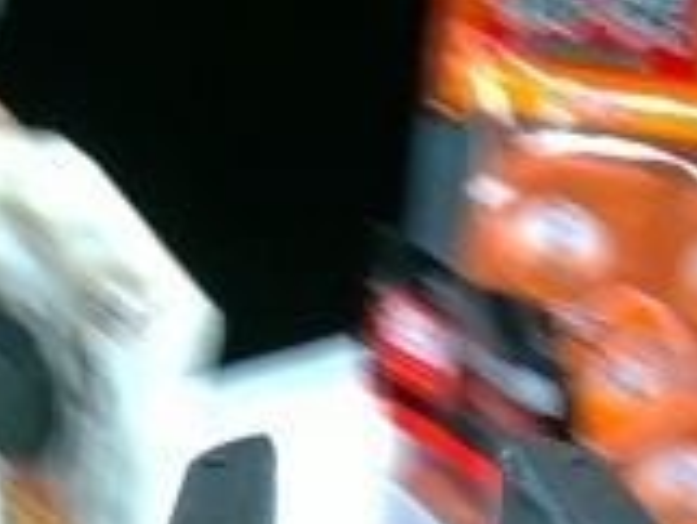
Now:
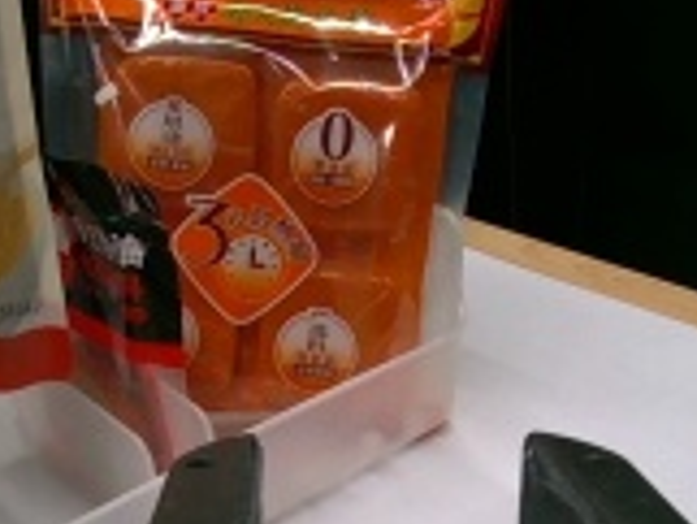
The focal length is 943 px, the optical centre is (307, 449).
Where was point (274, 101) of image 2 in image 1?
[687, 219]
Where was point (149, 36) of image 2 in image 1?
[543, 133]
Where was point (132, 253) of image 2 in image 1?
[542, 399]
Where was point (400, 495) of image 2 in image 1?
out of view
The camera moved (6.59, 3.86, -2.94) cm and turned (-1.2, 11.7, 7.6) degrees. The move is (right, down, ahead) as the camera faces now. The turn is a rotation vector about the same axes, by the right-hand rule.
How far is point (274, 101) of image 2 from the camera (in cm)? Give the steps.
Match in image 1: (687, 219)
Lens distortion: small
Corrected for the turn = (687, 219) rotated by (1.2, -11.7, -7.6) degrees = (447, 178)
Shift in x = 447 - 274 = 173 px
Pixels from centre = 447 - 307 = 140 px
Depth = (focal length * move right - pixels from centre * move ahead) / shift = (943 * 6.59 - 140 * (-2.94)) / 173 = (6214.37 - (-411.6)) / 173 = 6625.97 / 173 = 38.3 cm
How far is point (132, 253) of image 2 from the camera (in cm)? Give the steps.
Match in image 1: (542, 399)
Lens distortion: small
Corrected for the turn = (542, 399) rotated by (1.2, -11.7, -7.6) degrees = (336, 364)
Shift in x = 336 - 132 = 204 px
Pixels from centre = 336 - 307 = 29 px
Depth = (focal length * move right - pixels from centre * move ahead) / shift = (943 * 6.59 - 29 * (-2.94)) / 204 = (6214.37 - (-85.26)) / 204 = 6299.63 / 204 = 30.9 cm
